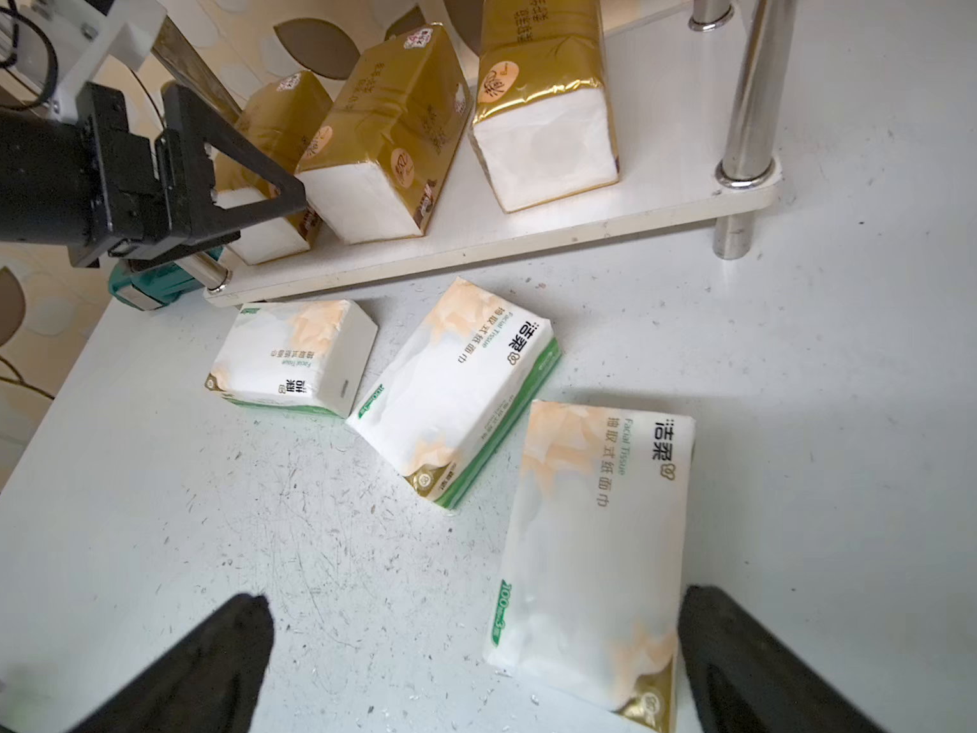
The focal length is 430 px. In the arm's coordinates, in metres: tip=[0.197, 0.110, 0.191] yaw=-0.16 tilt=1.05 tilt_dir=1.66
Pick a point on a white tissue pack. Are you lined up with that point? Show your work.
White tissue pack: pixel (581, 631)
Going straight down, the gripper lands at: (575, 636)
Gap right in the picture ≈ 0.004 m
Gap up in the picture ≈ 0.002 m
Picture right, in the arm's axes = (cos(yaw), sin(yaw)) = (cos(-0.16), sin(-0.16)) = (0.987, -0.159)
Picture up, in the arm's axes = (-sin(yaw), cos(yaw)) = (0.159, 0.987)
Move = gap right × picture right + gap up × picture up = 0.004 × (0.987, -0.159) + 0.002 × (0.159, 0.987) = (0.004, 0.001) m
Goal = tip + move = (0.197, 0.110) + (0.004, 0.001) = (0.201, 0.111) m
Distance to move = √(0.004² + 0.001²) = 0.004 m
Lined up (within 0.02 m)? 0.004 < 0.02, so yes
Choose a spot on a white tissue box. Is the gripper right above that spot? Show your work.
White tissue box: pixel (441, 408)
Going straight down, the gripper lands at: (575, 636)
Gap right in the picture ≈ -0.074 m
Gap up in the picture ≈ 0.123 m
Picture right, in the arm's axes = (cos(yaw), sin(yaw)) = (cos(-0.16), sin(-0.16)) = (0.987, -0.159)
Picture up, in the arm's axes = (-sin(yaw), cos(yaw)) = (0.159, 0.987)
Move = gap right × picture right + gap up × picture up = -0.074 × (0.987, -0.159) + 0.123 × (0.159, 0.987) = (-0.053, 0.133) m
Goal = tip + move = (0.197, 0.110) + (-0.053, 0.133) = (0.144, 0.243) m
Distance to move = √((-0.053)² + 0.133²) = 0.143 m
Lined up (within 0.02 m)? 0.143 ≥ 0.02, so no
